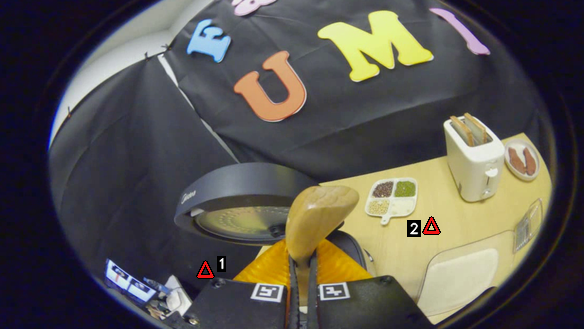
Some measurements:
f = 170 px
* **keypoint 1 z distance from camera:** 86.7 cm
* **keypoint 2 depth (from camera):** 30.6 cm
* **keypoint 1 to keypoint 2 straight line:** 131.0 cm
